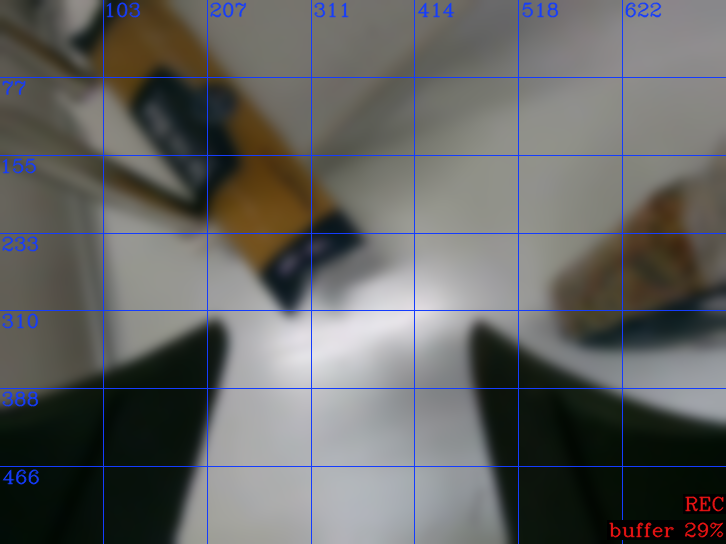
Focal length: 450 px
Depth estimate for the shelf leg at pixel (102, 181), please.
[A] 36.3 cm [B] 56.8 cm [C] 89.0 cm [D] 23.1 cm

D

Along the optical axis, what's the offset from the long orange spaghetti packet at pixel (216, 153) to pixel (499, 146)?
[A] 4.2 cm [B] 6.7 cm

B

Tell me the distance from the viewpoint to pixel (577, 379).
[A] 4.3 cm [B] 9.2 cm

B

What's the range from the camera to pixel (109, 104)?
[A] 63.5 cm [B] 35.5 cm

B

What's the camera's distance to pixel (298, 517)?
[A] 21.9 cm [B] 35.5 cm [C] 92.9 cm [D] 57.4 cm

B

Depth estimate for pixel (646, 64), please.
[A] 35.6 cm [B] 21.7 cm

A

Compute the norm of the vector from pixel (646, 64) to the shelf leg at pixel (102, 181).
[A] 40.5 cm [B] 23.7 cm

A

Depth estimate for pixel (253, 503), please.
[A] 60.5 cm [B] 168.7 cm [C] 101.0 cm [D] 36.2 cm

D

